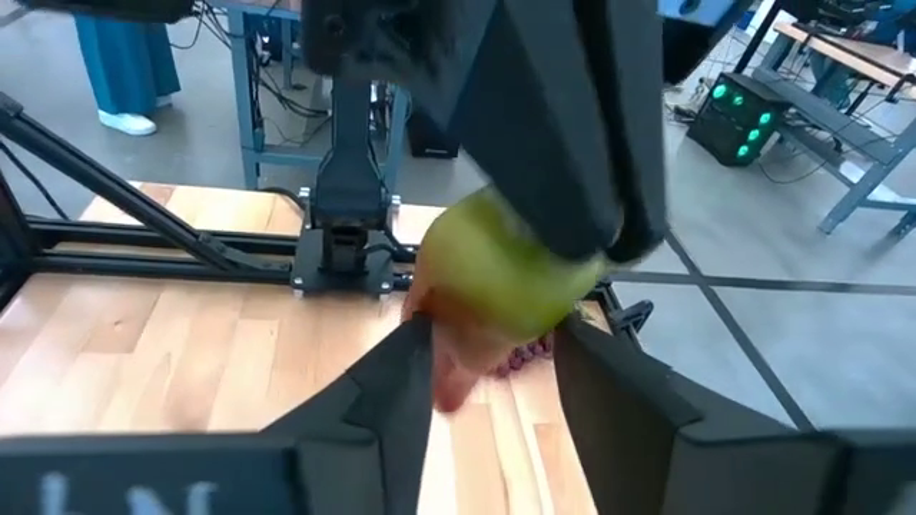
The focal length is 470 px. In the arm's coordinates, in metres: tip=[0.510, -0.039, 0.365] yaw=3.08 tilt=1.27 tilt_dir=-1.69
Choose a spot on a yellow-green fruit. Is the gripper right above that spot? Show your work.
Yellow-green fruit: pixel (493, 265)
Spot straight below the gripper: (500, 334)
Offset right in the picture ≈ -0.009 m
Offset up in the picture ≈ -0.008 m (measured parallel to the ground, though from here the point appears above the landing spot)
Picture right, in the arm's axes = (cos(yaw), sin(yaw)) = (cos(3.08), sin(3.08)) = (-0.998, 0.062)
Picture up, in the arm's axes = (-sin(yaw), cos(yaw)) = (-0.062, -0.998)
Move = offset right × picture right + offset up × picture up = -0.009 × (-0.998, 0.062) + (-0.008) × (-0.062, -0.998) = (0.009, 0.007) m
Target = tip + move = (0.510, -0.039) + (0.009, 0.007) = (0.519, -0.032) m
Distance to move = √(0.009² + 0.007²) = 0.011 m
Lined up (within 0.02 m)? 0.011 < 0.02, so yes
